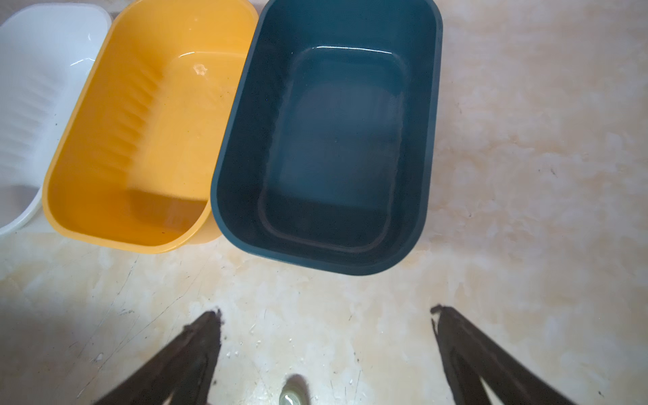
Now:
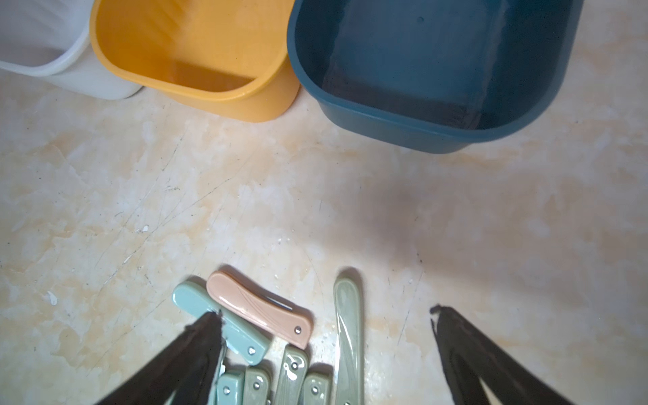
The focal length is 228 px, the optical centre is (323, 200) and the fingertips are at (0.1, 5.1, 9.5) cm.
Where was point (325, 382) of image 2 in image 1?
out of view
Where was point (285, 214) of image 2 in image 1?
[233, 327]
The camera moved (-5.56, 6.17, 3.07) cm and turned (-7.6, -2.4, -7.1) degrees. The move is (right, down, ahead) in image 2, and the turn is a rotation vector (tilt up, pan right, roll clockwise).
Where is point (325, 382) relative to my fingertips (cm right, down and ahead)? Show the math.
Same point in image 1: out of view, so can't triangulate
Depth ~ 17.9 cm
Right of the camera ~ 0.2 cm
Down from the camera ~ 13.4 cm
From the fingertips = (right, down, depth) - fingertips = (0.2, 13.4, 17.9) - (0.1, 5.1, 9.5) = (0.1, 8.3, 8.4) cm
Between the fingers? no
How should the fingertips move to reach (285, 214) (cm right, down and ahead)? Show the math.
Same point in image 1: (233, 327)
Lens distortion: small, but non-square pixels can throw off triangulation
Depth ~ 20.8 cm
Right of the camera = (x - centre x) * depth / focal length = (285 - 323) * 20.8 / 228 = -3.5 cm
Down from the camera = (y - centre y) * depth / focal length = (214 - 200) * 20.8 / 228 = 1.3 cm
From the fingertips = (right, down, depth) - fingertips = (-3.5, 1.3, 20.8) - (0.1, 5.1, 9.5) = (-3.6, -3.8, 11.3) cm
Between the fingers? no
